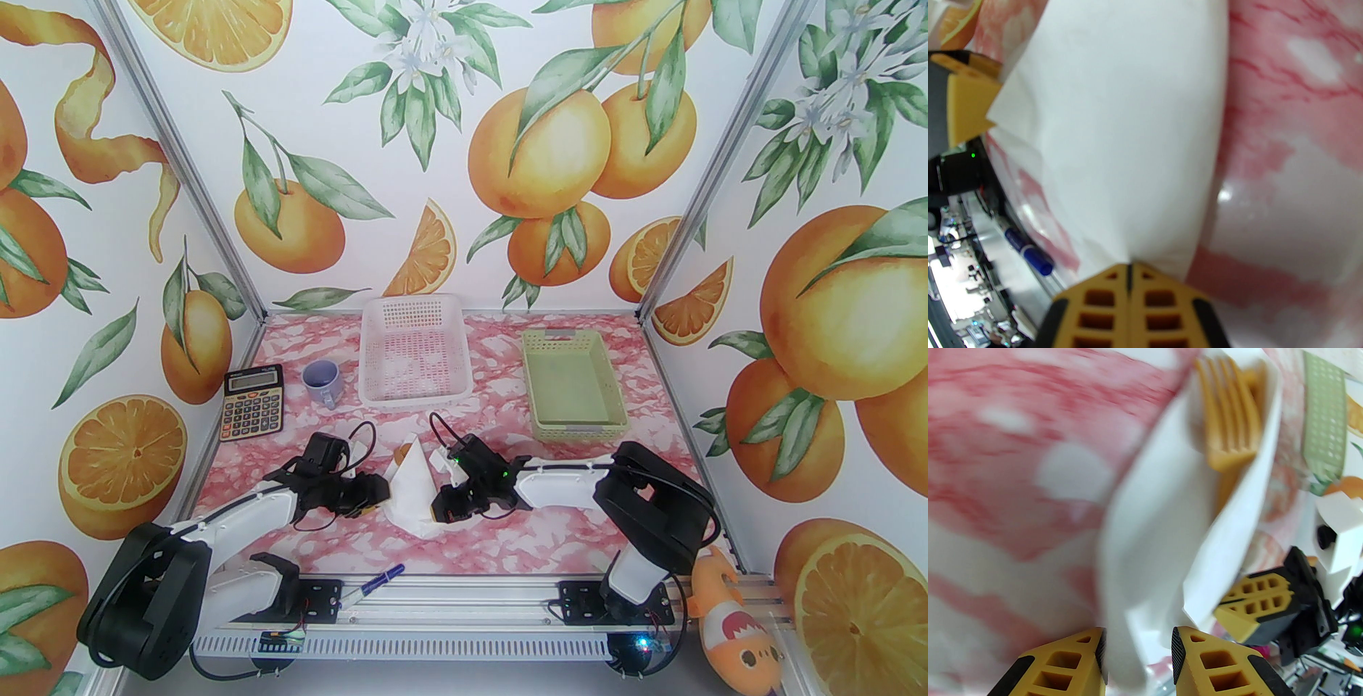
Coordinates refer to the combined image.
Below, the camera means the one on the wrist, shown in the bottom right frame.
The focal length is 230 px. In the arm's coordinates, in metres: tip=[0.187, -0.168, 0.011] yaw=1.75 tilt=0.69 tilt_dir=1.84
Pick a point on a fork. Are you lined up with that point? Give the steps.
Fork: at (1231, 426)
Where the gripper would land if lowered vertically: (1127, 629)
Error right in the picture ≈ 0.046 m
Error up in the picture ≈ 0.083 m
Picture right, in the arm's axes = (cos(yaw), sin(yaw)) = (cos(1.75), sin(1.75)) = (-0.178, 0.984)
Picture up, in the arm's axes = (-sin(yaw), cos(yaw)) = (-0.984, -0.178)
Move = error right × picture right + error up × picture up = 0.046 × (-0.178, 0.984) + 0.083 × (-0.984, -0.178) = (-0.090, 0.030) m
Target = tip + move = (0.187, -0.168) + (-0.090, 0.030) = (0.097, -0.138) m
Distance to move = √((-0.090)² + 0.030²) = 0.095 m
Lined up (within 0.02 m)? 0.095 ≥ 0.02, so no
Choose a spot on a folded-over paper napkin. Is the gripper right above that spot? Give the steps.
Folded-over paper napkin: at (1159, 538)
Where the gripper would land if lowered vertically: (1127, 629)
Error right in the picture ≈ 0.021 m
Error up in the picture ≈ 0.036 m
Picture right, in the arm's axes = (cos(yaw), sin(yaw)) = (cos(1.75), sin(1.75)) = (-0.178, 0.984)
Picture up, in the arm's axes = (-sin(yaw), cos(yaw)) = (-0.984, -0.178)
Move = error right × picture right + error up × picture up = 0.021 × (-0.178, 0.984) + 0.036 × (-0.984, -0.178) = (-0.039, 0.014) m
Target = tip + move = (0.187, -0.168) + (-0.039, 0.014) = (0.148, -0.154) m
Distance to move = √((-0.039)² + 0.014²) = 0.041 m
Lined up (within 0.02 m)? 0.041 ≥ 0.02, so no
